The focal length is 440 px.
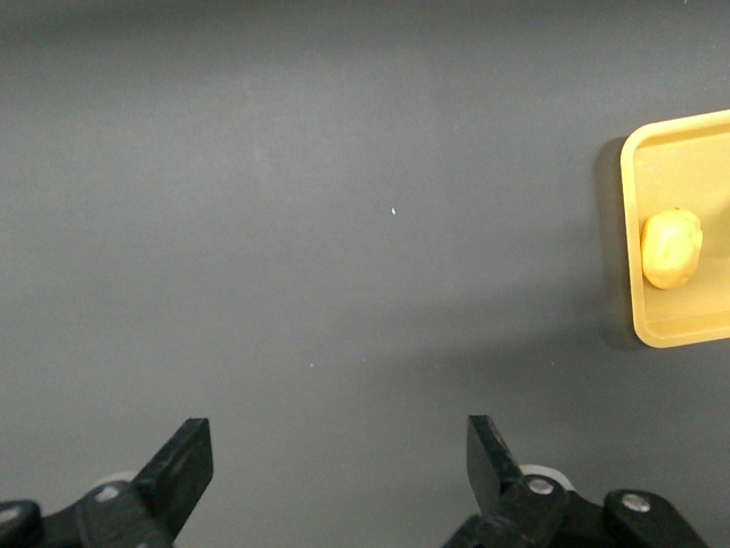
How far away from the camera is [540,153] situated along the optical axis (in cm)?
52.6

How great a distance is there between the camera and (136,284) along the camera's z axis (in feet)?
1.833

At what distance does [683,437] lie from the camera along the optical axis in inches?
22.88

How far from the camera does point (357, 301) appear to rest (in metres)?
0.559

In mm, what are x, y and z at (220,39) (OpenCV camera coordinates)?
(-172, -279, 511)

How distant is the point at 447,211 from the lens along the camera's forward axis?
1.768ft

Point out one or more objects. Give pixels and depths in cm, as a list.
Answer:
- tray (683, 331): 53.4 cm

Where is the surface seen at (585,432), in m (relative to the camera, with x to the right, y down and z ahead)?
(0.288, 0.203, 0.582)

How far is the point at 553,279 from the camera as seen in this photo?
551 mm

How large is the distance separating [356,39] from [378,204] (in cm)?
19.1

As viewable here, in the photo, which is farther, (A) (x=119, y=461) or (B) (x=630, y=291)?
(A) (x=119, y=461)

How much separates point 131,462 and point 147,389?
11.1 cm

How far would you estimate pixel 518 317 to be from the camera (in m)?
0.559

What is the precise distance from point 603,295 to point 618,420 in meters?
0.172

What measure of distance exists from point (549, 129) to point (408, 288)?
25.2cm

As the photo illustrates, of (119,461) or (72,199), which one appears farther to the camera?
(119,461)

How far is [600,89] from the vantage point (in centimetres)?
51.4
